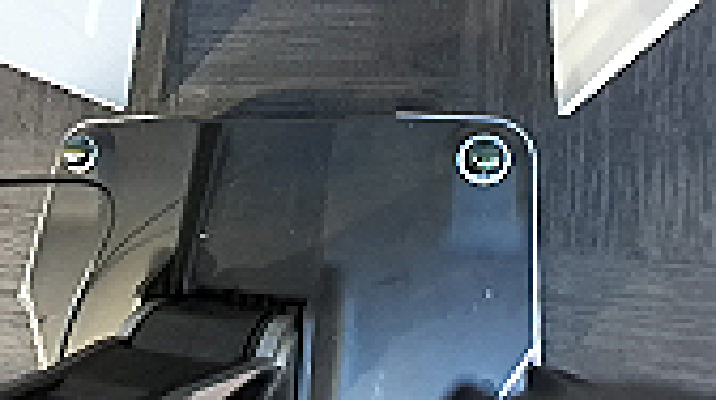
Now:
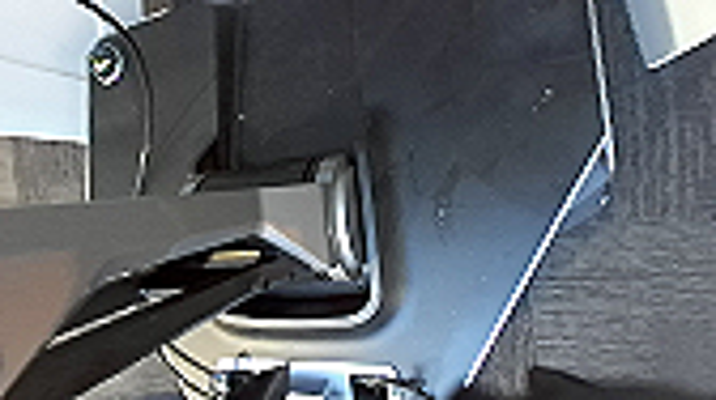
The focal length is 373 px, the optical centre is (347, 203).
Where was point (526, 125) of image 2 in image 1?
[465, 320]
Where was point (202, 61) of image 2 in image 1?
[175, 176]
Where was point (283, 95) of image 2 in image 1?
[248, 224]
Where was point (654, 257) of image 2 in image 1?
out of view
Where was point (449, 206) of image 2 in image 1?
[384, 383]
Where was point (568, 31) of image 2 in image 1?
[513, 241]
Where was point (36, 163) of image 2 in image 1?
out of view
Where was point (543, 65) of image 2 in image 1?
[487, 267]
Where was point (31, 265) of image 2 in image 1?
out of view
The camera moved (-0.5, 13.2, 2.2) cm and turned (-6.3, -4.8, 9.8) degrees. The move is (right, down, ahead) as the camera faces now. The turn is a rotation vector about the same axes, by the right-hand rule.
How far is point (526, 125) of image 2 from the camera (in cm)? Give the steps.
Same point in image 1: (465, 320)
Lens distortion: small
Without the rotation = (465, 320) rotated by (6.3, 4.8, -9.8) degrees = (512, 255)
Parallax in y = 255 - 125 = 130 px
Pixels from centre = 255 - 203 = 52 px
Depth = (focal length * move down - pixels from centre * move ahead) / parallax = (373 * 13.2 - 52 * 2.2) / 130 = (4923.6 - 114.4) / 130 = 4809.2 / 130 = 37.0 cm
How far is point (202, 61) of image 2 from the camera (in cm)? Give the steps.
Same point in image 1: (175, 176)
Lens distortion: small
Without the rotation = (175, 176) rotated by (6.3, 4.8, -9.8) degrees = (205, 163)
Parallax in y = 163 - 61 = 102 px
Pixels from centre = 163 - 203 = -40 px
Depth = (focal length * move down - pixels from centre * move ahead) / parallax = (373 * 13.2 - (-40) * 2.2) / 102 = (4923.6 - (-88)) / 102 = 5011.6 / 102 = 49.1 cm
